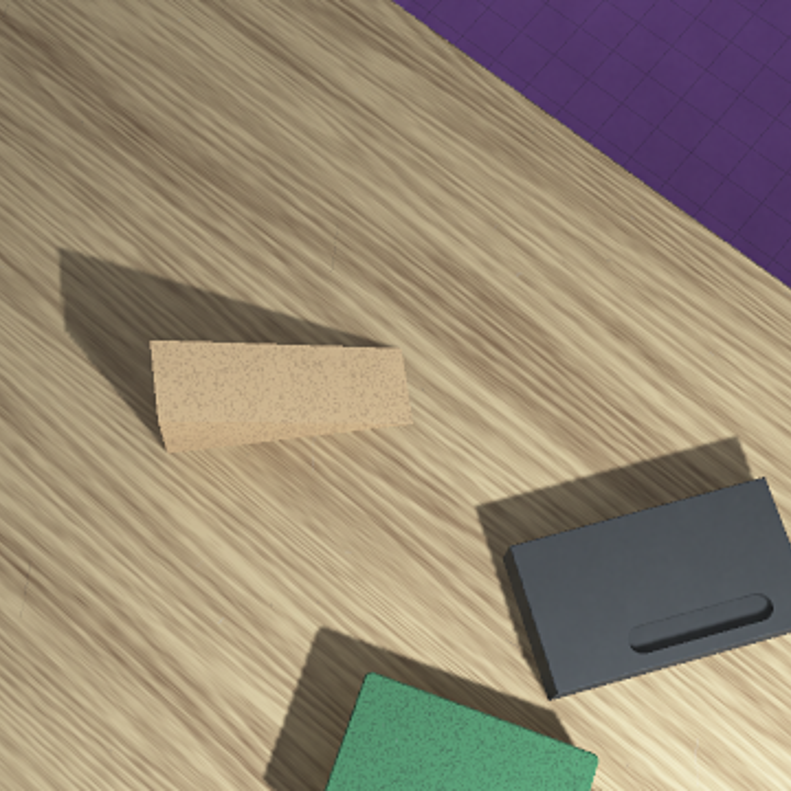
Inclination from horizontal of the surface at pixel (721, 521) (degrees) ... 0
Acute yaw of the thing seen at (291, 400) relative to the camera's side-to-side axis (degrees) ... 8
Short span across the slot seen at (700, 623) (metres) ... 0.013
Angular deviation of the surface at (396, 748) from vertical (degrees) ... 90
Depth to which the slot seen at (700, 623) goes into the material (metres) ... 0.006
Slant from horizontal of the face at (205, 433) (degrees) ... 90
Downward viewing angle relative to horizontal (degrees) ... 72
